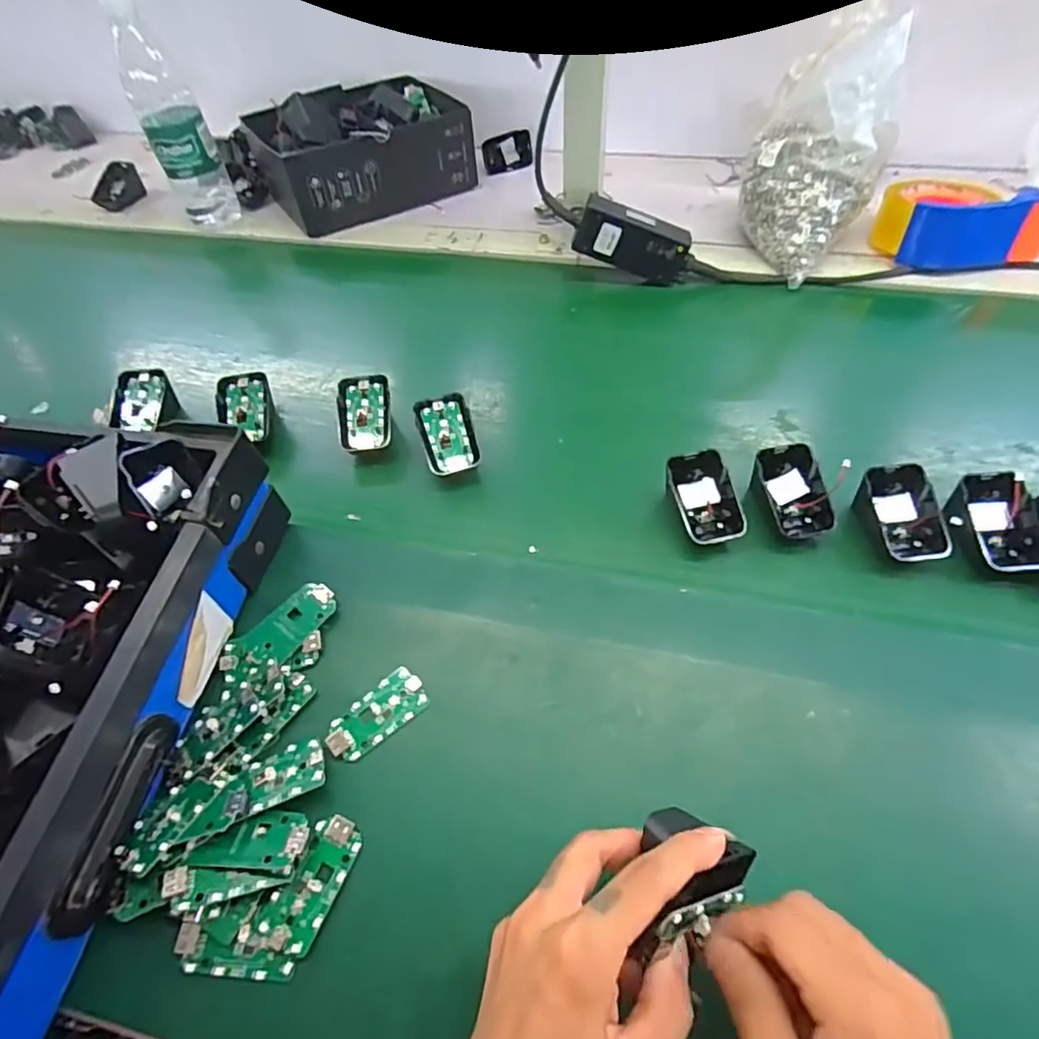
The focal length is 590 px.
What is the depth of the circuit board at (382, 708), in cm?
36.4
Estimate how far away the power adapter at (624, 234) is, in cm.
59.5
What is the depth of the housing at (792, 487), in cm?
43.3
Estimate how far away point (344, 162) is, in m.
0.699
